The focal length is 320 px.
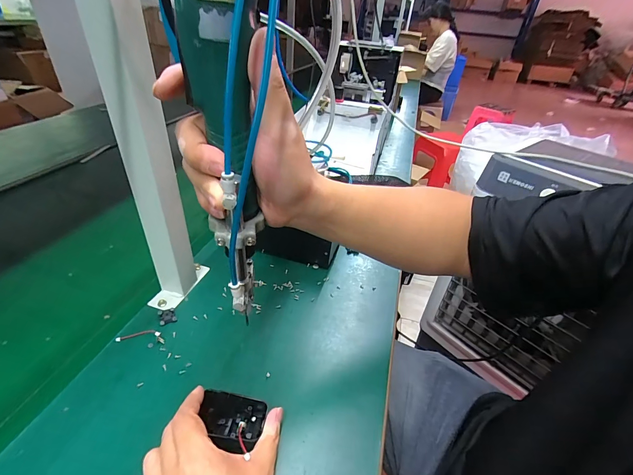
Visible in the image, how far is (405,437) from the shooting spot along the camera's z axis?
19.24 inches

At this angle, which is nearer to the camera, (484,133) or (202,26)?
(202,26)

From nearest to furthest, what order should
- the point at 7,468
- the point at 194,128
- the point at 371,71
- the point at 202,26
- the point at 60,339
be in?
the point at 202,26, the point at 194,128, the point at 7,468, the point at 60,339, the point at 371,71

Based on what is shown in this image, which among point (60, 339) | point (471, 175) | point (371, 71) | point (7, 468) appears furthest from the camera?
point (471, 175)

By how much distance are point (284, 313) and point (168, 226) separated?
198mm

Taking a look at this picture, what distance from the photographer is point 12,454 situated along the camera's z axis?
29.7 centimetres

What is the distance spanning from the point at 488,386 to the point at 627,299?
333 millimetres

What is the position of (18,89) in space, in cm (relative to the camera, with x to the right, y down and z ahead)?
(-138.4, -68.7, 147.7)

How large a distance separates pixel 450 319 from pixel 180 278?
688 mm

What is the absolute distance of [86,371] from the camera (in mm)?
368

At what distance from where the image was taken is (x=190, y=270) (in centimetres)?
47.5

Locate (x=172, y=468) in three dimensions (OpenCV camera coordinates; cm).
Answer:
(-11.2, 18.0, 24.7)

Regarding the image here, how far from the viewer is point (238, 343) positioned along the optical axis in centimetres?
41.8

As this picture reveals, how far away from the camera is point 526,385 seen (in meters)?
0.730

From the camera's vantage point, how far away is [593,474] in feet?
0.730

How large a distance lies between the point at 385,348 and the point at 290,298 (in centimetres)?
15.6

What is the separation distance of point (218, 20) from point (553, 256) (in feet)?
1.090

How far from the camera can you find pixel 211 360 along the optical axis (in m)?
0.397

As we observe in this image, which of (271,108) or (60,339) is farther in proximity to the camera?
(60,339)

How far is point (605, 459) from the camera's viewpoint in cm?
21.8

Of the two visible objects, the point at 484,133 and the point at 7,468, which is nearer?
the point at 7,468

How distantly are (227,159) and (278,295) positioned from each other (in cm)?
32.0

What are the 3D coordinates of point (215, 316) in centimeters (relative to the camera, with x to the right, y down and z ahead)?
(-14.2, 11.1, 44.8)
